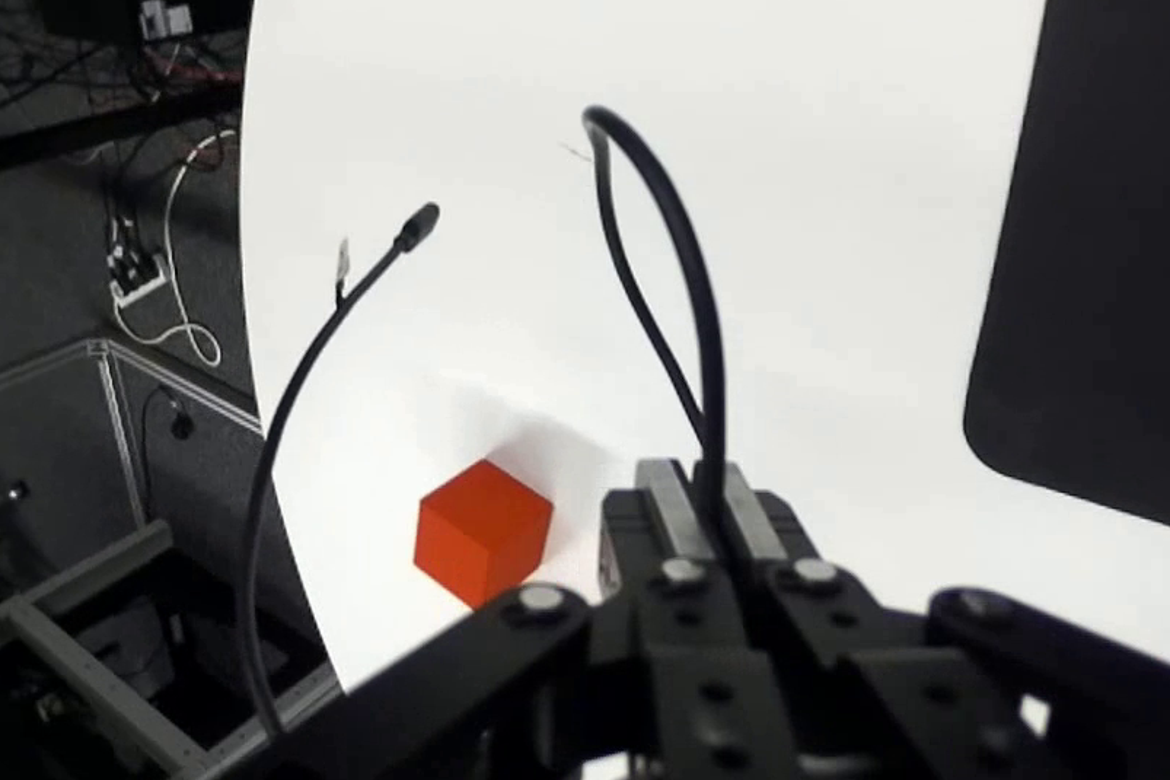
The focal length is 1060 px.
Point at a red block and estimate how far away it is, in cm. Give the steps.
Pixel: (481, 543)
Endpoints: (440, 584), (519, 481)
Span in pixels = sqrt((519 - 440)**2 + (584 - 481)**2) = 130 px
True span ~ 7.1 cm
Distance = focal length * true span / span in pixels = 1060 * 7.1 / 130 = 57.9 cm
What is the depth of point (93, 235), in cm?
276.9
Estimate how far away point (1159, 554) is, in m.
0.35
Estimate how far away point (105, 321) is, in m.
2.95
